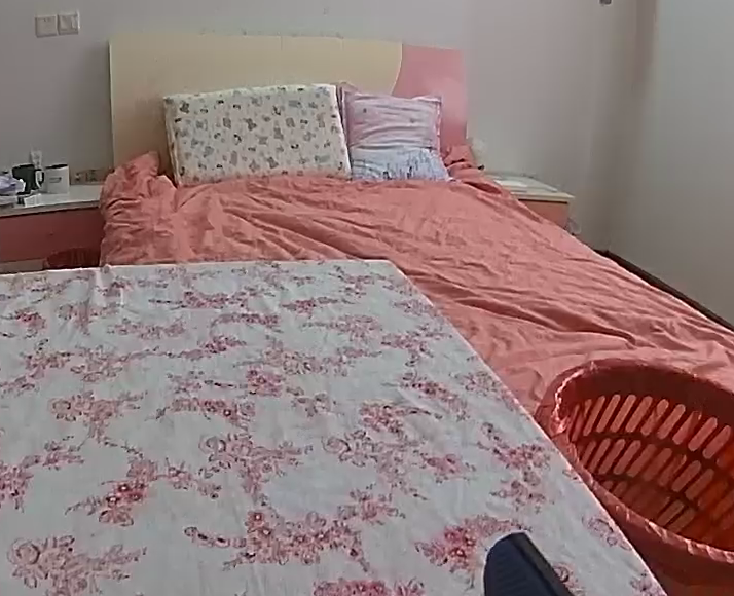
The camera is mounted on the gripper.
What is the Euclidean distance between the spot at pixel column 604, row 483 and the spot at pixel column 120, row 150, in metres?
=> 2.11
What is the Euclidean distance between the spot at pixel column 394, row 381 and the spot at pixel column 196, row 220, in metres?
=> 1.37
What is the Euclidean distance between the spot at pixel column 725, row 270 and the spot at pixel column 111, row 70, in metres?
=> 2.76
